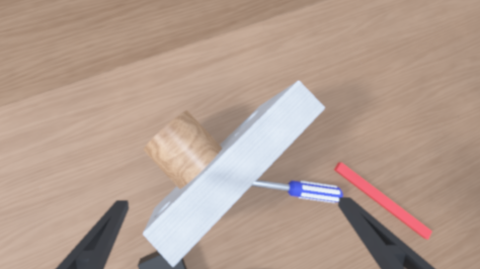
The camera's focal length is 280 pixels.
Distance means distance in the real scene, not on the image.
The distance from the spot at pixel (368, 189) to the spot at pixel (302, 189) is 7 cm.
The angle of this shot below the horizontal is 76 deg.
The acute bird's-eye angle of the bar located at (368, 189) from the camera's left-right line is 36 deg.
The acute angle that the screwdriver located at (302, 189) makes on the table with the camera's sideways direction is 8 deg.
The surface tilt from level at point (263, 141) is 0 deg.
